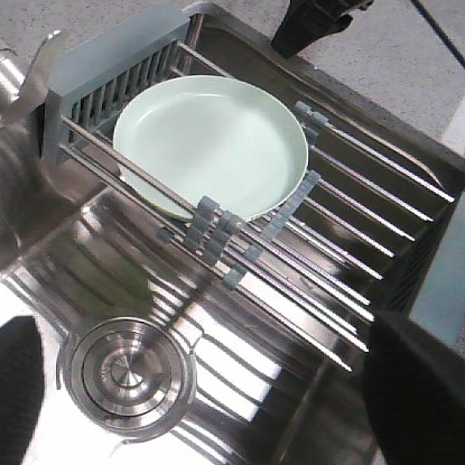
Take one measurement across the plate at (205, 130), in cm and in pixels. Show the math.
True size ≈ 18.0 cm
Endpoints: (146, 89), (293, 192)
Size in the image = √((293 − 146)² + (192 − 89)²) = 179 px
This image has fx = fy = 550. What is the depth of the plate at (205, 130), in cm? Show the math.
Distance from the camera = focal length × true size / size in the image = 550 × 18.0 / 179 = 55.3 cm
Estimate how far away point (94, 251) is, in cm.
60.2
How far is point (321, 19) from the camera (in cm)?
44.6
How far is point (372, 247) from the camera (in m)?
0.567
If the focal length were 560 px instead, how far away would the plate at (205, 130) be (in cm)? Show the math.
Distance from the camera = focal length × true size / size in the image = 560 × 18.0 / 179 = 56.3 cm
